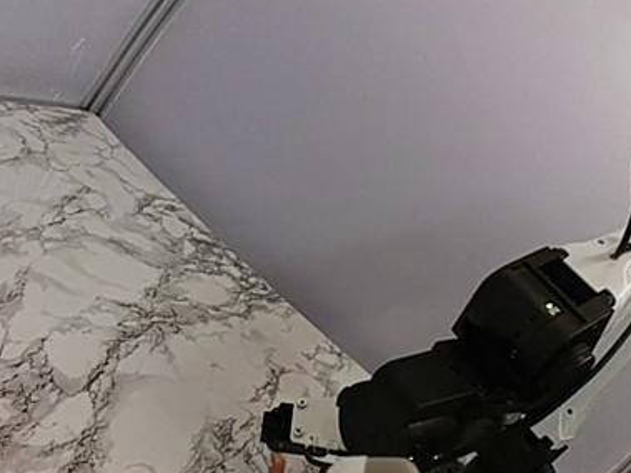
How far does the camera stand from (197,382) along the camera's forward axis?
494 mm

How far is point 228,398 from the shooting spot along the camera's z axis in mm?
507

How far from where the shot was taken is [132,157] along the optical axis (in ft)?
2.643

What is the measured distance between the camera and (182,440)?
420 millimetres

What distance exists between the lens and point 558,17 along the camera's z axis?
680 mm

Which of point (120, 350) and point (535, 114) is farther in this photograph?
point (535, 114)

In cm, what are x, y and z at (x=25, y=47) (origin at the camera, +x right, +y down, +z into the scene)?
(-39.6, -24.8, 66.5)

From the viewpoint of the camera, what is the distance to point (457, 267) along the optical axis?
29.62 inches

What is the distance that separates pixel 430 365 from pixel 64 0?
66.0cm

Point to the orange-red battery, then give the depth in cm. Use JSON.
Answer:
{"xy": [278, 472], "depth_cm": 44.9}

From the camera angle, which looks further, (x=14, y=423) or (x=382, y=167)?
(x=382, y=167)

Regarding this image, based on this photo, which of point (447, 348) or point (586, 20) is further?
point (586, 20)

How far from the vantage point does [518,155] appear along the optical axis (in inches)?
28.14

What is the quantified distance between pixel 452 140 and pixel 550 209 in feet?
0.536

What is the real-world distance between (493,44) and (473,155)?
15.9cm

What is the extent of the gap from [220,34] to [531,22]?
0.460 metres

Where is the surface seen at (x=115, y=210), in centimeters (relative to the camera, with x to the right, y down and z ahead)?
(-24.0, -3.0, 64.6)

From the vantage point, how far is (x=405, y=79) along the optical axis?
74.9 centimetres
